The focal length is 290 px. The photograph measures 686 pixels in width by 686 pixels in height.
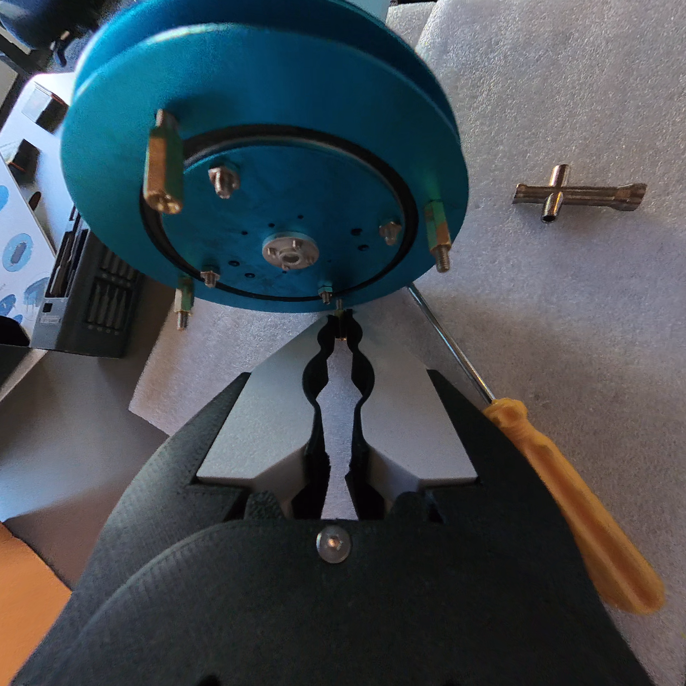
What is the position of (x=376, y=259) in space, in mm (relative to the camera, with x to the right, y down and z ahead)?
(13, -32, 110)

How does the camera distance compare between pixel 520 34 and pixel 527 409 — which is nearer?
pixel 527 409

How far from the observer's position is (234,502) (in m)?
0.060

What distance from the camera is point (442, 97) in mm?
69

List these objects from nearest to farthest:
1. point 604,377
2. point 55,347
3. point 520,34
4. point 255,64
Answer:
1. point 255,64
2. point 604,377
3. point 520,34
4. point 55,347

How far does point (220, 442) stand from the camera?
0.239 feet

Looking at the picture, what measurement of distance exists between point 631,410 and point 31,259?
0.452 metres

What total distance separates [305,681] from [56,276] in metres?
0.259

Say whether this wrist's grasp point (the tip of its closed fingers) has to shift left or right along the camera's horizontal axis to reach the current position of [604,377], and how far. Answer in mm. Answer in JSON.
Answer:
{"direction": "right", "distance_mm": 104}

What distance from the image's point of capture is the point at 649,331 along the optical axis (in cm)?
11.2

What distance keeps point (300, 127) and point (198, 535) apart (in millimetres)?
89

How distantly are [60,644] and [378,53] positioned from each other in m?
0.116

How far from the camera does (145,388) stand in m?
0.195

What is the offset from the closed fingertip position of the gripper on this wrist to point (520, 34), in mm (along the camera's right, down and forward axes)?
(97, -153, 3)

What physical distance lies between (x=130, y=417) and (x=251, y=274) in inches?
6.15

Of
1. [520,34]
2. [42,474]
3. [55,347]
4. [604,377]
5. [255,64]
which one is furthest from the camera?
[42,474]

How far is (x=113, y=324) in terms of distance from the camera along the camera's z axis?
20.3 centimetres

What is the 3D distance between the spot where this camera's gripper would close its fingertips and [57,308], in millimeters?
183

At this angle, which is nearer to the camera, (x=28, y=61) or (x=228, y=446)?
(x=228, y=446)

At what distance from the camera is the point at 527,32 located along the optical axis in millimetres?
155

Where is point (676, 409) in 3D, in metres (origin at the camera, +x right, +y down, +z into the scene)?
(0.122, 0.024, 0.105)

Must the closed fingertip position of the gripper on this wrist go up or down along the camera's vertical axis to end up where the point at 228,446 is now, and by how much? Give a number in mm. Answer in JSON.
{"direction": "down", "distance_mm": 40}

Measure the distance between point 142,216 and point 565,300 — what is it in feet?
0.531

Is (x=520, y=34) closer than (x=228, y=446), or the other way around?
(x=228, y=446)

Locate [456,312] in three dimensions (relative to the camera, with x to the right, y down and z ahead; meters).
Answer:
(0.054, -0.014, 0.138)

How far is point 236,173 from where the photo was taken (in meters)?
0.074

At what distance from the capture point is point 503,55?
0.157 metres
